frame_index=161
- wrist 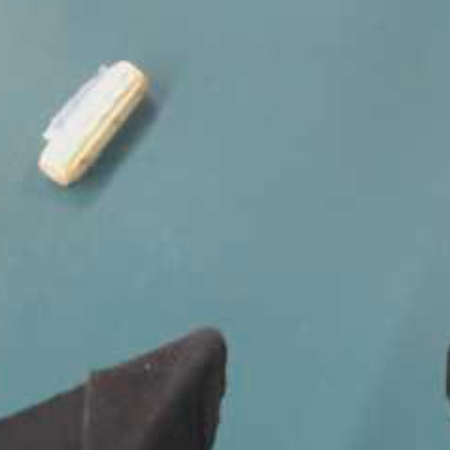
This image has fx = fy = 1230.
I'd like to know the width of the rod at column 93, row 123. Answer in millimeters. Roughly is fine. 10
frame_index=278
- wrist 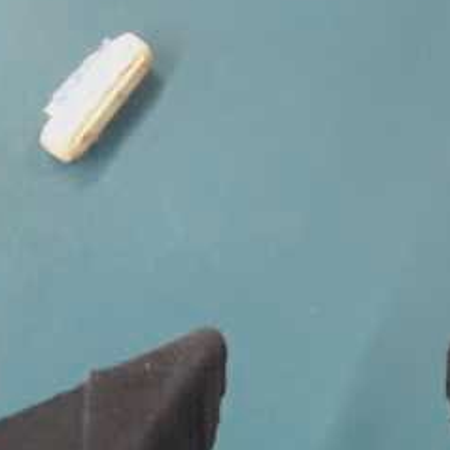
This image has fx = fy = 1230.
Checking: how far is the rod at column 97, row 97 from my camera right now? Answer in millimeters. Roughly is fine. 208
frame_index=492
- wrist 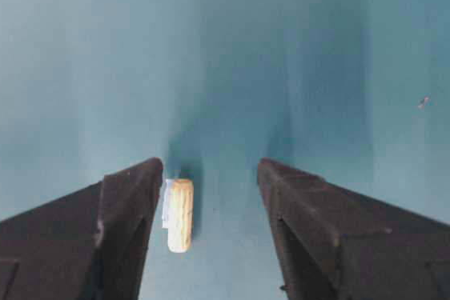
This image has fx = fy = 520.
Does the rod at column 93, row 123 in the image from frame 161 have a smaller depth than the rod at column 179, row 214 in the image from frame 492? no
